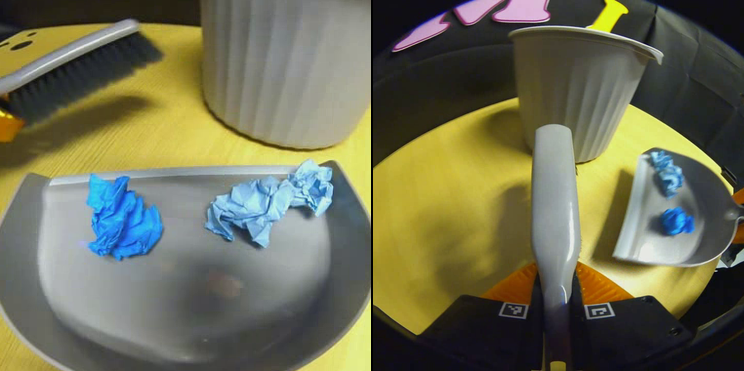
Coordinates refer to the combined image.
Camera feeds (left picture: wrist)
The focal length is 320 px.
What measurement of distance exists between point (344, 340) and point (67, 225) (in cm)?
20.2

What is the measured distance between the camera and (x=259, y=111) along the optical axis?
244mm

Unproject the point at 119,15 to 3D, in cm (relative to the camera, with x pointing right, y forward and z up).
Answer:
(-12.1, 51.7, 38.3)

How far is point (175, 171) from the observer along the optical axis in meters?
0.20

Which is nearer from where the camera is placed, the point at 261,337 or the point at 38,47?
the point at 261,337

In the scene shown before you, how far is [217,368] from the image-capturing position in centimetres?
13.2

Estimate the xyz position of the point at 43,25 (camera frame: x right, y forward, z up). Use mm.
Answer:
(-314, 585, 443)

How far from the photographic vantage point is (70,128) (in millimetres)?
304

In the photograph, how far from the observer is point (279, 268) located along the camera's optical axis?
0.17 metres

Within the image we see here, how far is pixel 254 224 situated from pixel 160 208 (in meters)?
0.06

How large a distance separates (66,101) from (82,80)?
22mm

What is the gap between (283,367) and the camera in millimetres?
105

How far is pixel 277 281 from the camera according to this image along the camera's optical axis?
169mm

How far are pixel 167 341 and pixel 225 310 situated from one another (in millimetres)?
39

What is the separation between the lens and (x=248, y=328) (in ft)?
0.50

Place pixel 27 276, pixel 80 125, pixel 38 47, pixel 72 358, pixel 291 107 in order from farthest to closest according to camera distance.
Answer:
pixel 38 47
pixel 80 125
pixel 291 107
pixel 27 276
pixel 72 358

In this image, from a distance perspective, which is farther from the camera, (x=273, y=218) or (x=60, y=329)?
(x=273, y=218)
